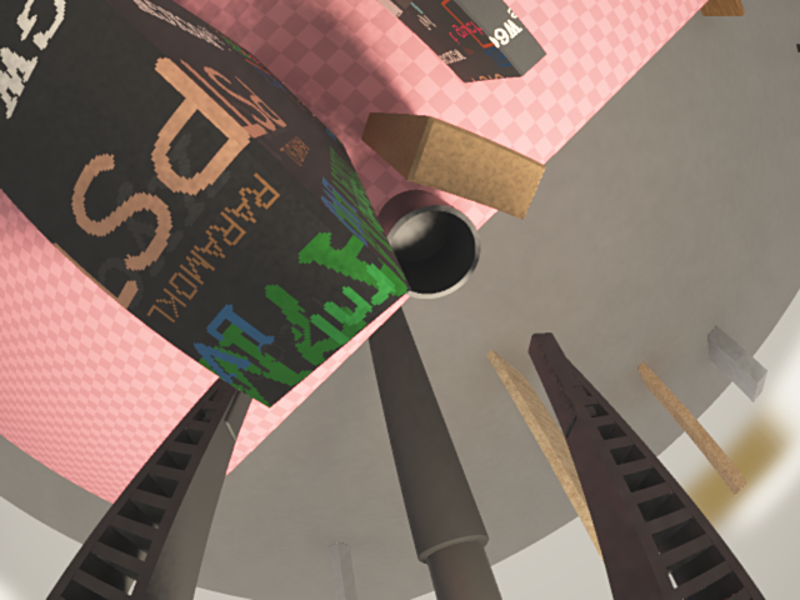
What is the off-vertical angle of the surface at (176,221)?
around 90°
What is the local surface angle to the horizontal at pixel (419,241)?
around 0°
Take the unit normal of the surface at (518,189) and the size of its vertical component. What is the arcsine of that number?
around 90°
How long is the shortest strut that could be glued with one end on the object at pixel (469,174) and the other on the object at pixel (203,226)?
around 7 mm
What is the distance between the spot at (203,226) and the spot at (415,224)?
around 139 mm
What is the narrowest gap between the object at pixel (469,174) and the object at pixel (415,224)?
around 13 mm
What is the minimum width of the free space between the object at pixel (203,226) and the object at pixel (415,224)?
around 30 mm
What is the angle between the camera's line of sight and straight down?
around 32°
